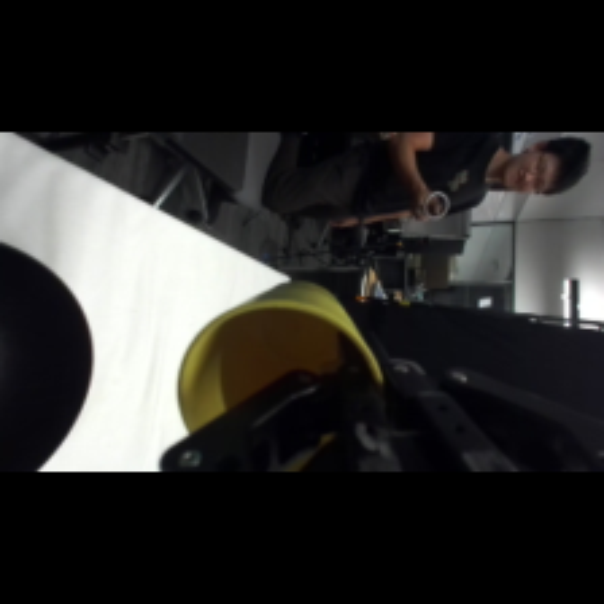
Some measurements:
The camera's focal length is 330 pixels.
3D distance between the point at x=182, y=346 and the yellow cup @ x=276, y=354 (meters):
0.28
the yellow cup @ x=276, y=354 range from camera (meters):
0.19
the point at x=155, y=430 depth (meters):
0.39
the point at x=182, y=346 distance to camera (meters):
0.43
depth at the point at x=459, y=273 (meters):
3.39
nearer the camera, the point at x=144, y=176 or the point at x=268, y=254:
point at x=144, y=176
